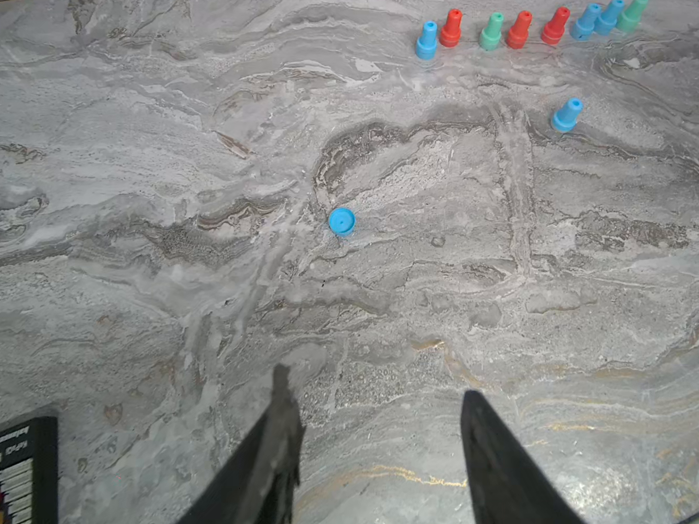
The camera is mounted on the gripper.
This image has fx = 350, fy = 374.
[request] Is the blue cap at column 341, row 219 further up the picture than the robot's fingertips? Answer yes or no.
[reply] Yes.
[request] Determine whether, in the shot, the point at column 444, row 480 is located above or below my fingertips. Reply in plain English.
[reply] In the shot, the point at column 444, row 480 is below the fingertips.
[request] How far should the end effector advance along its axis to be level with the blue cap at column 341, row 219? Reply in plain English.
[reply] Moving straight along its axis, the tool tip reaches the level of the blue cap at column 341, row 219 after 9.6 in.
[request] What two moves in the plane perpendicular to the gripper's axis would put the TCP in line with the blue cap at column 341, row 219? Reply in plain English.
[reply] The alignment correction needed for the blue cap at column 341, row 219 in the end effector's frame is 1.5 in to the left and 2.9 in down.
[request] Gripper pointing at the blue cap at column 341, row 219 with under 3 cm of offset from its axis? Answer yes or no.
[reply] No
